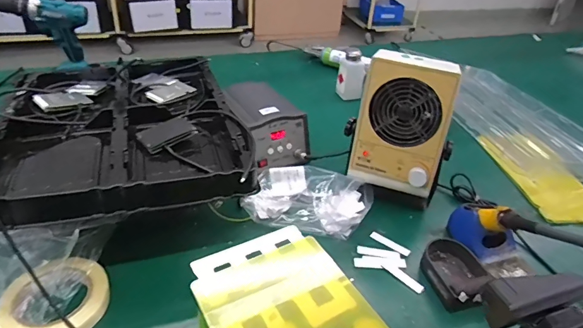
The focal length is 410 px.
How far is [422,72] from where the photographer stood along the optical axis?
0.601m

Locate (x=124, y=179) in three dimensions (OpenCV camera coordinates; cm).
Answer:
(-20.6, 1.7, 51.5)

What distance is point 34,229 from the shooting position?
487 mm

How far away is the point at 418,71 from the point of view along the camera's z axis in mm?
602

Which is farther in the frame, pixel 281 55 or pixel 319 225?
pixel 281 55

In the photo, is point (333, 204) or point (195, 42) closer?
point (333, 204)

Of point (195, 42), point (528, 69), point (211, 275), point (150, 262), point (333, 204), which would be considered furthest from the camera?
point (195, 42)

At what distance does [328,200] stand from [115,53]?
230.7 cm

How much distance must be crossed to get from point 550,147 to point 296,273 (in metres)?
0.696

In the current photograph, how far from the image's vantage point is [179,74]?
2.771 ft

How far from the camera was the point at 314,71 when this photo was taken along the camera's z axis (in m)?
1.130

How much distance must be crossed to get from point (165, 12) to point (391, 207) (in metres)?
2.196

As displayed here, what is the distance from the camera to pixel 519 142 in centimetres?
83.4

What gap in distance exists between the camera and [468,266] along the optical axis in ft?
2.004

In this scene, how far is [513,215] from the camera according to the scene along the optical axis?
1.895ft

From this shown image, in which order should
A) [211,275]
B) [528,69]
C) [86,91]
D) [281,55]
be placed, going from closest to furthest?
[211,275] → [86,91] → [281,55] → [528,69]

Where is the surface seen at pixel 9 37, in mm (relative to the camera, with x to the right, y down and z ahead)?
(-1644, -740, 2368)

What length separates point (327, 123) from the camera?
3.485 ft

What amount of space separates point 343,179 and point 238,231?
0.193 m

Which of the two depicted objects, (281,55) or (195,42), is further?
(195,42)

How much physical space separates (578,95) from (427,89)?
1.055 m

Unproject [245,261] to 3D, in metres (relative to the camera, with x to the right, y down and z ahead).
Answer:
(-0.046, 0.098, 0.427)

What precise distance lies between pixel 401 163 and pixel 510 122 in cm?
40.6
